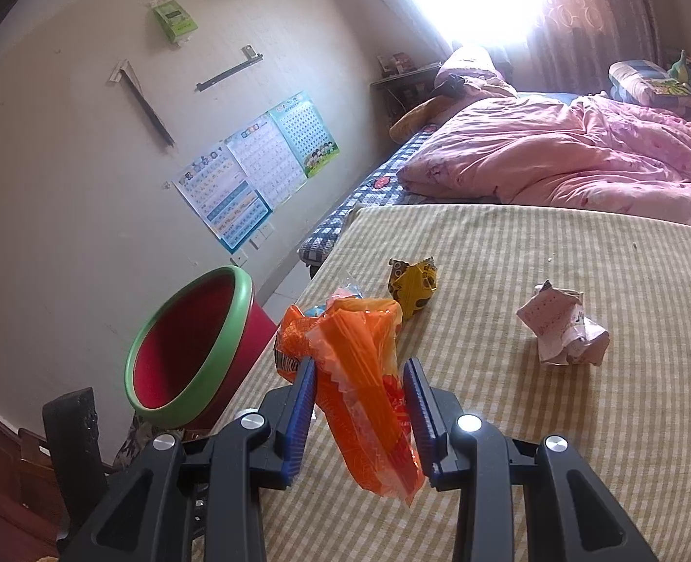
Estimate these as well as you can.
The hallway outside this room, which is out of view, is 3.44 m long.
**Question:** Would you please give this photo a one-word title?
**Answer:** Tidying

**Question:** Give the depth of the orange snack bag at 358,378 relative to the camera. Use inches. Format: JSON
**Answer:** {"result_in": 4.3}

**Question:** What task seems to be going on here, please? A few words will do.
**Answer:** Clearing crumpled litter off the table

**Question:** Is it the case that the pink quilt at 576,159 lies farther from the camera than the crumpled pink-and-white paper at 562,335? Format: JSON
**Answer:** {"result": true}

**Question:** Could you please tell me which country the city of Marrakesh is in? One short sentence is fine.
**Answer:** Marrakesh is in Morocco.

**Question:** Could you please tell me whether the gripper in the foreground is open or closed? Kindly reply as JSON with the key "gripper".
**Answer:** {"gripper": "open"}

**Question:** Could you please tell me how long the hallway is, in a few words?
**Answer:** 3.44 m long

